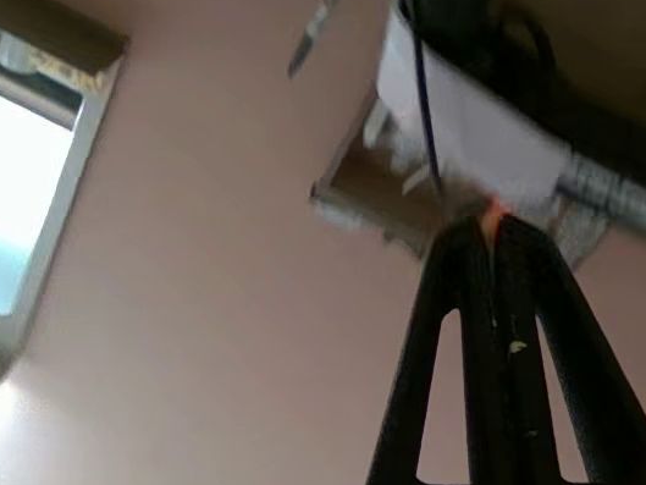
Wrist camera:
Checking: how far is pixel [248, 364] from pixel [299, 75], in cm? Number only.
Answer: 62.2
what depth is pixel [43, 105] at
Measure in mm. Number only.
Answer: 1536
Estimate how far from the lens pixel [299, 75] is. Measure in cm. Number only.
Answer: 142.3
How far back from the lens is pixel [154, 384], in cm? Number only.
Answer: 173.0
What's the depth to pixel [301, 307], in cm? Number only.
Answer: 161.1
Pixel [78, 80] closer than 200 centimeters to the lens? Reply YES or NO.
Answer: YES.
